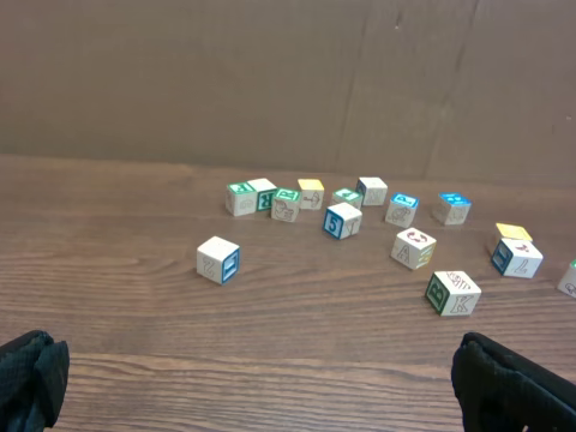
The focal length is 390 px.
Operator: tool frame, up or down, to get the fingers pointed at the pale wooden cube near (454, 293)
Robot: down
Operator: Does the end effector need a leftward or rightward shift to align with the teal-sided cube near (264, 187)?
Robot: right
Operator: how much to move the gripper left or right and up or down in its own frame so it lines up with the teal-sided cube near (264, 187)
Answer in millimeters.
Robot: 23 to the right and 110 down
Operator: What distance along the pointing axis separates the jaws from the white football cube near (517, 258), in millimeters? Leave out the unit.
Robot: 272
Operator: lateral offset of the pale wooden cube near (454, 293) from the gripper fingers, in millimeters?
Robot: 184 to the right
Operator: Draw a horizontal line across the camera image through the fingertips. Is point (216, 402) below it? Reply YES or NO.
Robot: YES
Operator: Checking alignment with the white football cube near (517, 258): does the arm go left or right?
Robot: right
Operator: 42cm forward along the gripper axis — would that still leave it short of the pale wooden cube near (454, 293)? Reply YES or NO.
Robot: NO
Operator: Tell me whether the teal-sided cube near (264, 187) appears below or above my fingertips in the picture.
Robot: above
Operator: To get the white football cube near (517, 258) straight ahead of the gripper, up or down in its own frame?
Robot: down
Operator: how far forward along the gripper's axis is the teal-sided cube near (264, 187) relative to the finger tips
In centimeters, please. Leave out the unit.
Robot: 38.4
